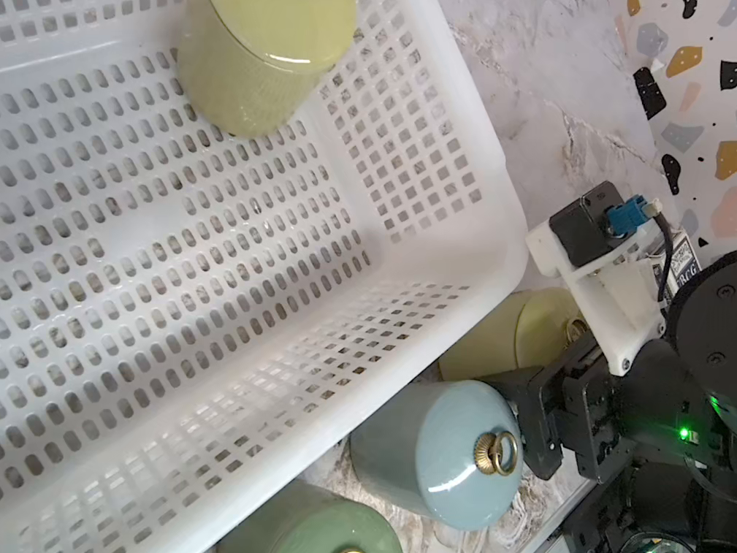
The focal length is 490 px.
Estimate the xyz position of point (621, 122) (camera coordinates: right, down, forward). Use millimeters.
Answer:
(279, -156, 554)

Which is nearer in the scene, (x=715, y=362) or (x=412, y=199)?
(x=715, y=362)

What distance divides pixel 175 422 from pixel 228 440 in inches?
2.34

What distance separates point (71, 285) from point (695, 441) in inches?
13.06

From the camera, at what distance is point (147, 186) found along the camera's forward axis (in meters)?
0.293

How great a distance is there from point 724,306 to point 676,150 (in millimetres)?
531

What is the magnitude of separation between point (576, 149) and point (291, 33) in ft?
1.182

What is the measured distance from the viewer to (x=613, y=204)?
0.273 m

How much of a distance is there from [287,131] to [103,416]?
0.663 ft

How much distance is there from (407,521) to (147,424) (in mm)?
190

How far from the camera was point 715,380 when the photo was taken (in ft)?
0.586

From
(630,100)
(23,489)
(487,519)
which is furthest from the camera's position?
(630,100)

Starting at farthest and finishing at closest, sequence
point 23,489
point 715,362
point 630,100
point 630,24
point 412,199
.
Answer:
point 630,24
point 630,100
point 412,199
point 23,489
point 715,362

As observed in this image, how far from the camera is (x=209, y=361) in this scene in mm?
292

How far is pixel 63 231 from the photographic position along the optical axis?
270mm

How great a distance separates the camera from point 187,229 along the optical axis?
30.0cm

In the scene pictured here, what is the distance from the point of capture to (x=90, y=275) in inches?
10.68

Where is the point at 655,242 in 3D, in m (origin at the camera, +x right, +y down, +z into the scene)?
(0.158, -0.016, 0.270)

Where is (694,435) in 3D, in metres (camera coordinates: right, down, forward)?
(0.162, 0.074, 0.237)

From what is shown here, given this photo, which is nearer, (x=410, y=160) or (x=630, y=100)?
(x=410, y=160)

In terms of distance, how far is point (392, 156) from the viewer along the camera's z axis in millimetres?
308

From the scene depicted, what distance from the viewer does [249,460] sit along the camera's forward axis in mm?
207

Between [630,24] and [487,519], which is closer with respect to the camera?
[487,519]
